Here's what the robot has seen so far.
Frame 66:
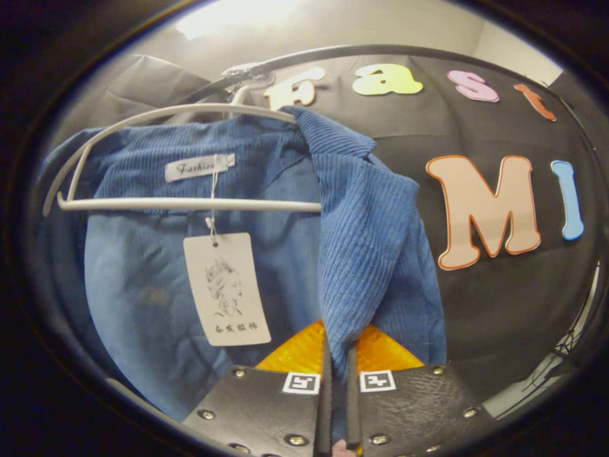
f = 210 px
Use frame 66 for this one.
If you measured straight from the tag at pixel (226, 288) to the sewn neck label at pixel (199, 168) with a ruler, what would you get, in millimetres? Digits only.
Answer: 101
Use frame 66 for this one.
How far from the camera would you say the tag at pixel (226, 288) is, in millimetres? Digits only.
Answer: 126
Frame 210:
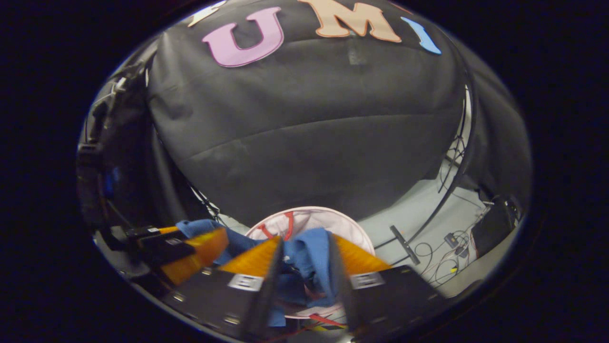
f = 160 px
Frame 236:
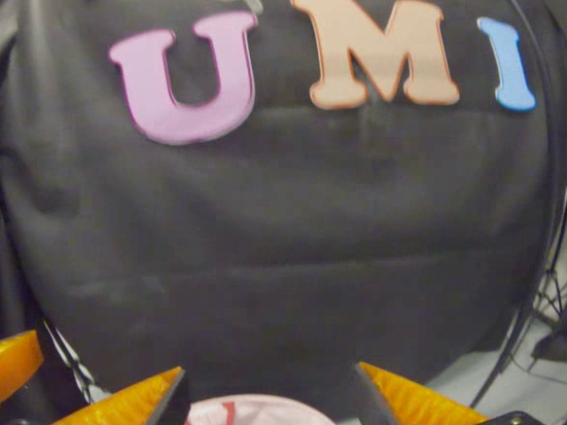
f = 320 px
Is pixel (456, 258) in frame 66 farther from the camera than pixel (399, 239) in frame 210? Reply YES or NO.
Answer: NO
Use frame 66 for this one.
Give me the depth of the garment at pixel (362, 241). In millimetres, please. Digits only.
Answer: 111
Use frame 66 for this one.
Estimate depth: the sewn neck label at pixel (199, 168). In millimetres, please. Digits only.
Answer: 134
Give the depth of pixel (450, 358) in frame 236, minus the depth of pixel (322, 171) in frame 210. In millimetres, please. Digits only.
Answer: 212
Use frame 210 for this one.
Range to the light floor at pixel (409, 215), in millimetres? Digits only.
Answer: 948
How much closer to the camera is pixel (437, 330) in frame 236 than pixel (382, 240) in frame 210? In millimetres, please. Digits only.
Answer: 144
